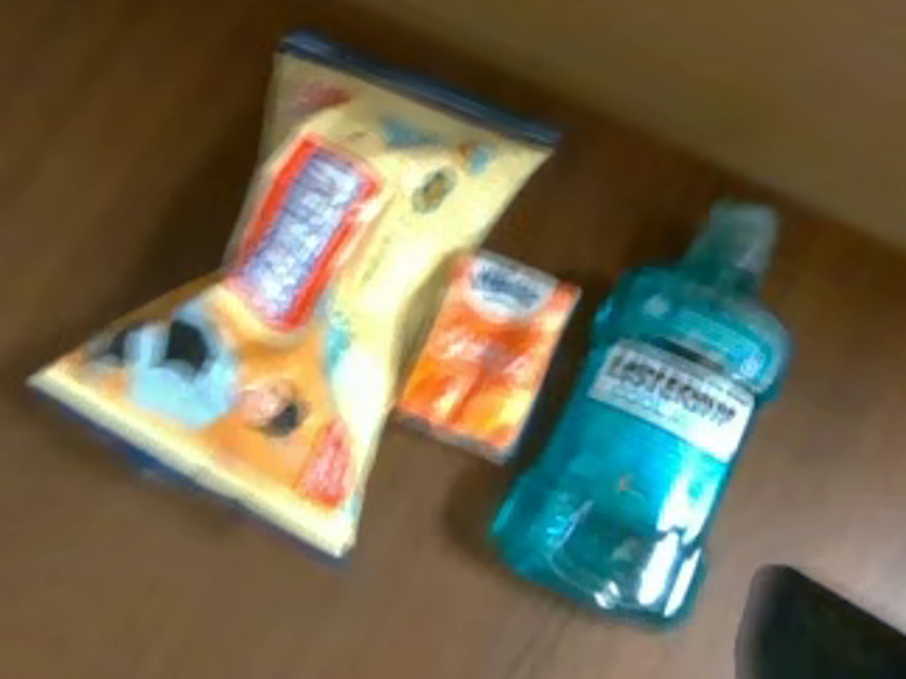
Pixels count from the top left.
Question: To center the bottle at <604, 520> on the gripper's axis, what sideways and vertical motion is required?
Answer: To center the bottle at <604, 520> on the tool axis, the gripper moves 3.8 in right and 6.1 in down.

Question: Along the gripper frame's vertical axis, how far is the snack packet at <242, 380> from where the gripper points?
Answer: For the arm to point straight at the snack packet at <242, 380>, its up/down shift in the gripper's own frame is 4.0 in down.

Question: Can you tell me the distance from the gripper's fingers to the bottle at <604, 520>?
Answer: Straight-line range from the fingertips to the bottle at <604, 520>: 10.8 in.

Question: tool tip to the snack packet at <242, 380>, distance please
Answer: Distance from the claw tips to the snack packet at <242, 380> is estimated at 9.4 in.

